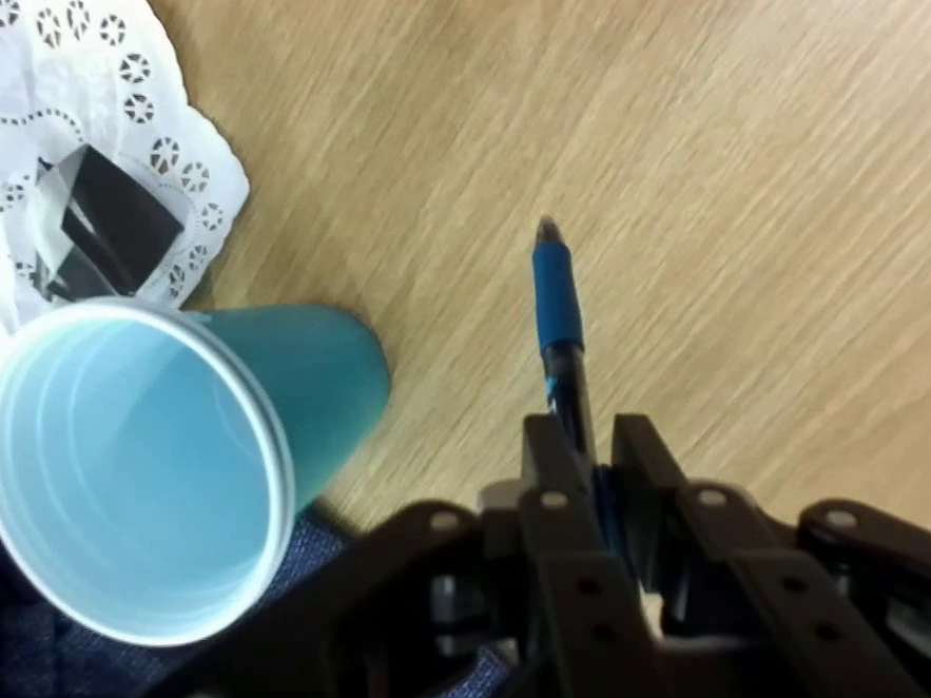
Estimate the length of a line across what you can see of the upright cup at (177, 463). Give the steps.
True span: about 9.2 cm
Endpoints: (170, 646), (184, 313)
Apparent span = sqrt((184 - 170)^2 + (646 - 313)^2) = 333 px
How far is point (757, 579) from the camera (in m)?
0.099
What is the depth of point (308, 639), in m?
0.094
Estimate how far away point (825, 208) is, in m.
0.258
